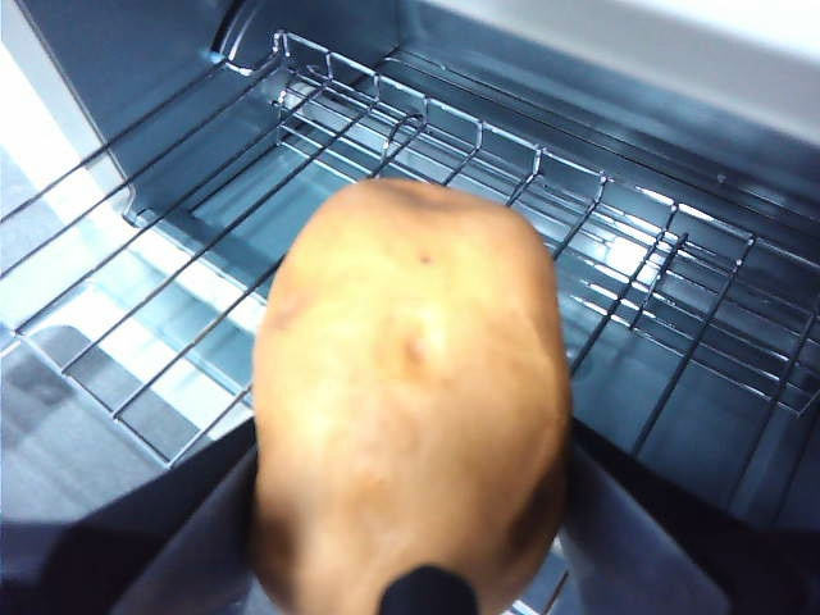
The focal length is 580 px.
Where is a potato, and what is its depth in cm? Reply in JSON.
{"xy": [411, 381], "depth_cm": 8.3}
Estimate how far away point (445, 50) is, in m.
0.33
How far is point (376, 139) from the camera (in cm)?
30.6
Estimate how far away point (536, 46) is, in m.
0.29
